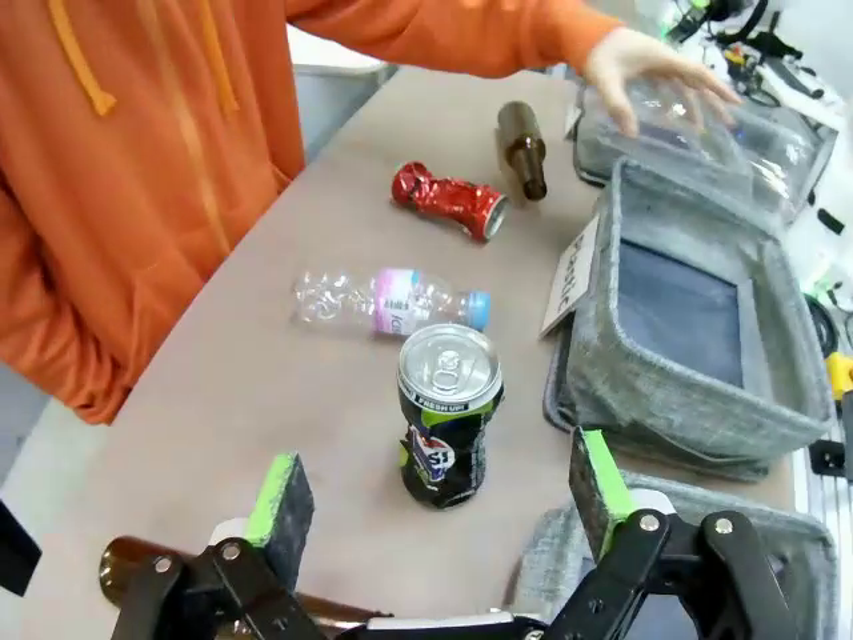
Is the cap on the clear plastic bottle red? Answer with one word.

No

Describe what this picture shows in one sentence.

A black two-jawed gripper faces a table holding cans, bottles and grey fabric bins, while a person in an orange hoodie reaches toward one of the bins.

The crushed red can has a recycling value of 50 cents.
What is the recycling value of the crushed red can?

50 cents

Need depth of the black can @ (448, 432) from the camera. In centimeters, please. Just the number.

25.8

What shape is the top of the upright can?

Round

